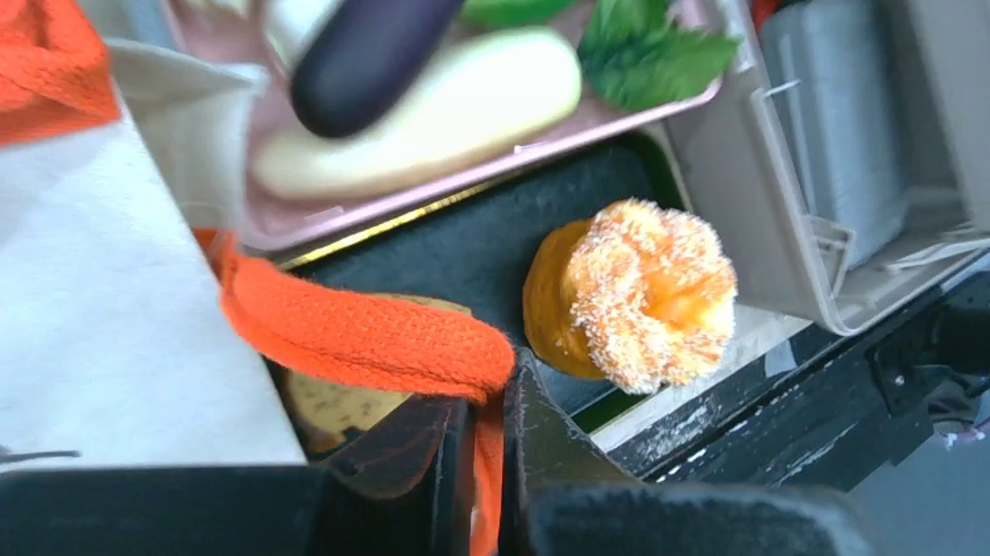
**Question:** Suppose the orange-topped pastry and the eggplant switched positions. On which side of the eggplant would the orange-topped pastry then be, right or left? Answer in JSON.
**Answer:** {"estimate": "left"}

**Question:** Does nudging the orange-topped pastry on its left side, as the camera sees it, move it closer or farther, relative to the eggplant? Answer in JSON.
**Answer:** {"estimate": "farther"}

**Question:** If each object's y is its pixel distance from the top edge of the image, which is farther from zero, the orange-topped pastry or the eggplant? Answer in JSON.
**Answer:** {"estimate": "the orange-topped pastry"}

